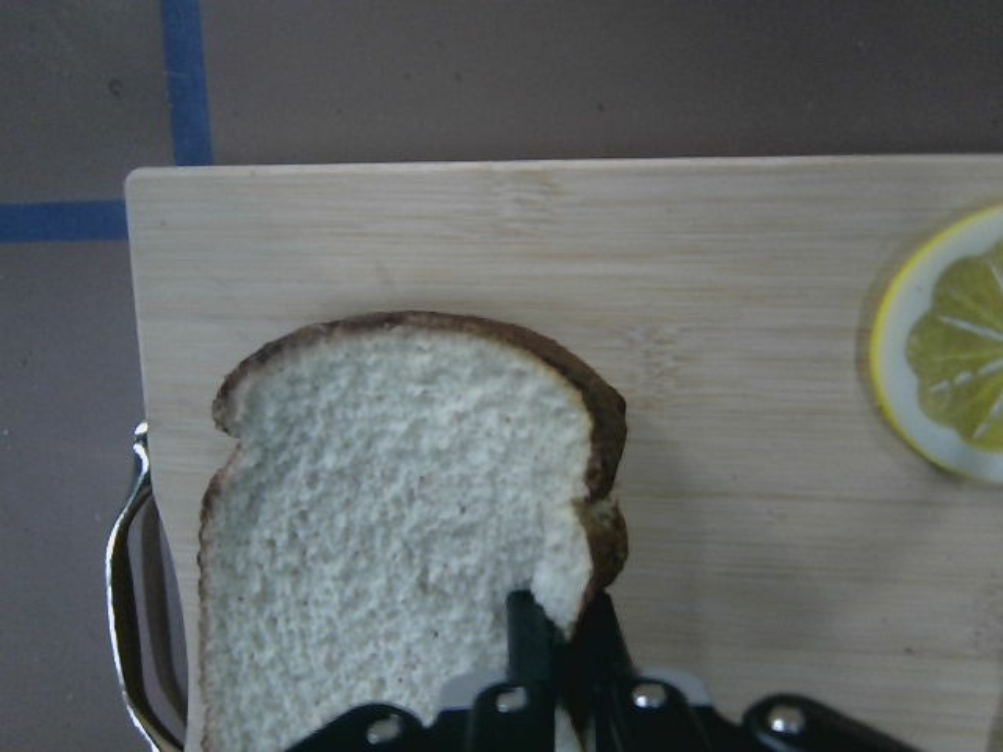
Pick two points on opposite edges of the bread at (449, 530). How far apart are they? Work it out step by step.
Actual size ≈ 9.5 cm
Endpoints: (201, 533), (624, 528)
Apparent size = √((624 - 201)² + (533 - 528)²) = 423 px
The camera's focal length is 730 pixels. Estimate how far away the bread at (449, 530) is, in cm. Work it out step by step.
Depth = focal length × actual size / apparent size = 730 × 9.5 / 423 = 16.4 cm
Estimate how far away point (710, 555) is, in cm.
17.2
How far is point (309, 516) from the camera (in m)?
0.16
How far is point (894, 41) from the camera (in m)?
0.16
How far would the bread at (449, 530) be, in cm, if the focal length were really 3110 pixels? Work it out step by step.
Depth = focal length × actual size / apparent size = 3110 × 9.5 / 423 = 69.8 cm
